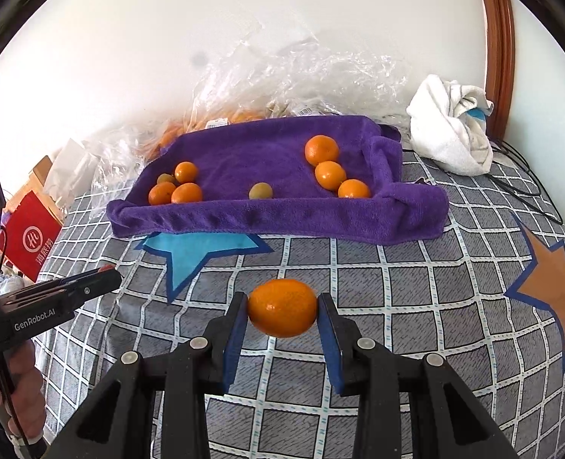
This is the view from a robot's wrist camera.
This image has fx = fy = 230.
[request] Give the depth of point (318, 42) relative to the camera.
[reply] 0.348 meters
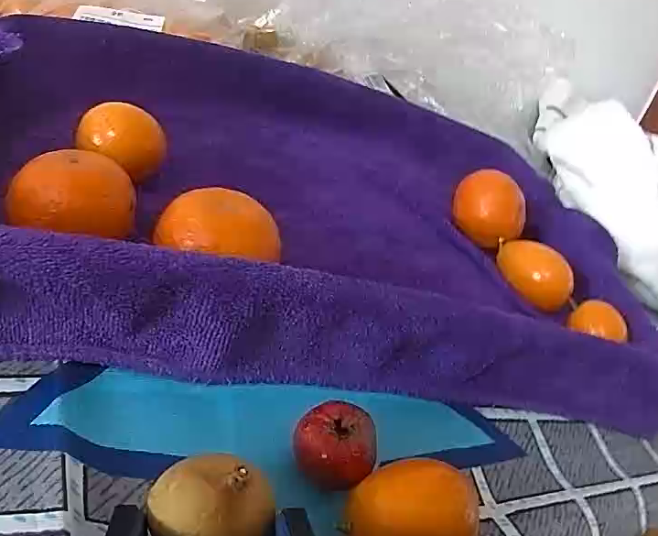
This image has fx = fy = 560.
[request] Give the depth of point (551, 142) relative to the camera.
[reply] 0.462 meters
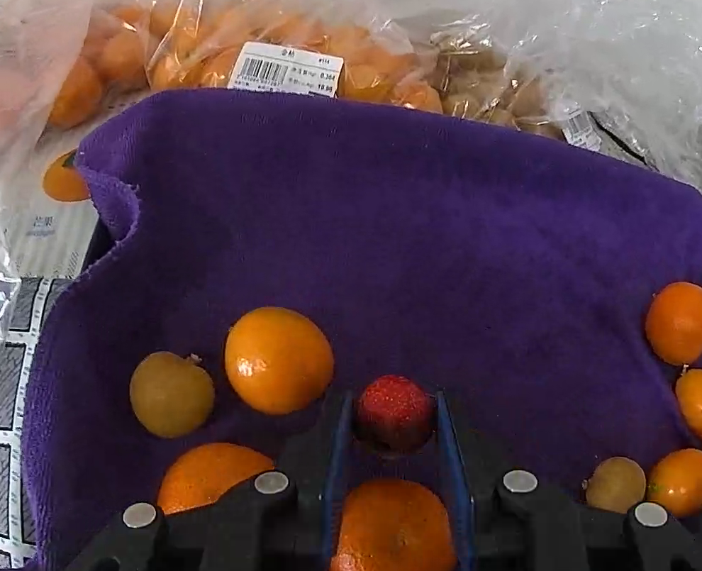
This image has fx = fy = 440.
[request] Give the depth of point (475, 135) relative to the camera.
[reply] 0.193 meters
